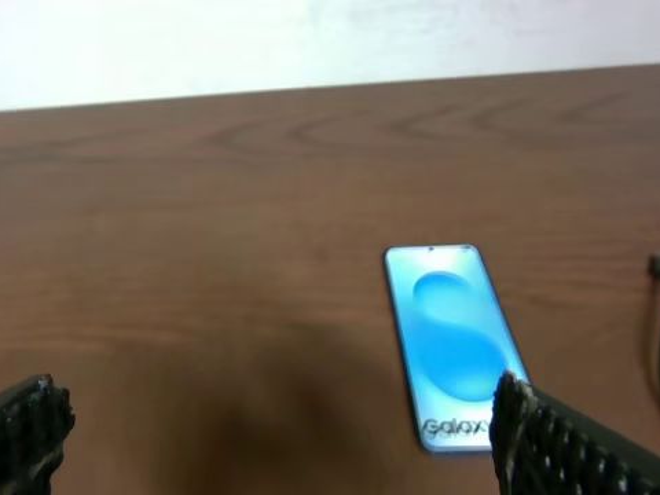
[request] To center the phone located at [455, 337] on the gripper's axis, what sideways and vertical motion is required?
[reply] To center the phone located at [455, 337] on the tool axis, the gripper moves 116 mm to the right and 115 mm down.
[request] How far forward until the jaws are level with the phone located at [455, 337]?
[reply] Around 173 mm forward.
